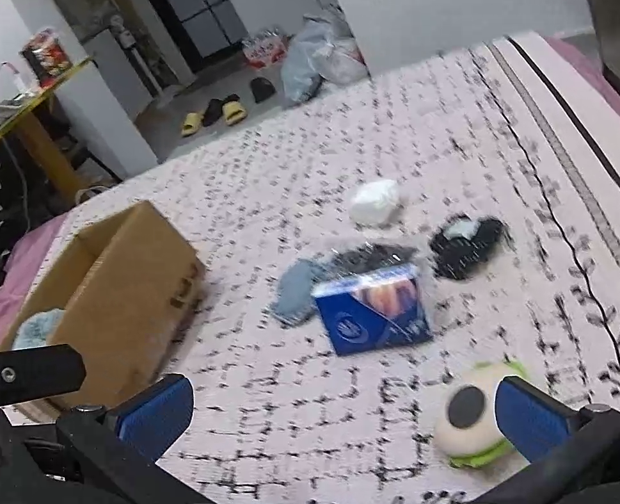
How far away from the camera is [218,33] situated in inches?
126.22

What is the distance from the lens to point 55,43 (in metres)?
1.14

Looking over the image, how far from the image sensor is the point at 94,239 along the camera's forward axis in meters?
0.49

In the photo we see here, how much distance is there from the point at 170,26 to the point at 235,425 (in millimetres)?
3512

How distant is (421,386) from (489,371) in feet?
0.20

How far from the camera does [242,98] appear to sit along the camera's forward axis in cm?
241.5

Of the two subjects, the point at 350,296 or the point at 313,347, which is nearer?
the point at 350,296

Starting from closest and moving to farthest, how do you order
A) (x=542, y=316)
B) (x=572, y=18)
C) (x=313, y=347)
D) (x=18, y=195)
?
(x=542, y=316) → (x=313, y=347) → (x=572, y=18) → (x=18, y=195)

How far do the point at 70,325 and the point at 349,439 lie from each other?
217 mm

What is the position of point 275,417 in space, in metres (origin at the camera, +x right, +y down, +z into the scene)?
(-0.025, 0.115, 0.319)

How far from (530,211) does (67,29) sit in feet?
6.89

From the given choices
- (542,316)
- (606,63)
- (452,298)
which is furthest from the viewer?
(606,63)

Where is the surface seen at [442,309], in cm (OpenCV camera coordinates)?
(9.2, 4.0, 32.3)

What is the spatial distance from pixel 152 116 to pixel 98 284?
9.628 feet

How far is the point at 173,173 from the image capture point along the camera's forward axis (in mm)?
776

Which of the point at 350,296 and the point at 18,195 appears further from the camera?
the point at 18,195

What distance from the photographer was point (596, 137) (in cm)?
35.9

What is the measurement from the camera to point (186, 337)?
0.43 m

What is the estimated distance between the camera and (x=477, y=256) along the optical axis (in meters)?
0.33

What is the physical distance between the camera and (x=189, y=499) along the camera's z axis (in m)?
0.06

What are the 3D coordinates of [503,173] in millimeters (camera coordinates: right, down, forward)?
(171, -71, 397)

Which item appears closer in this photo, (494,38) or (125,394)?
(125,394)

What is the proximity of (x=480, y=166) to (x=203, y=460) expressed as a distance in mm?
343
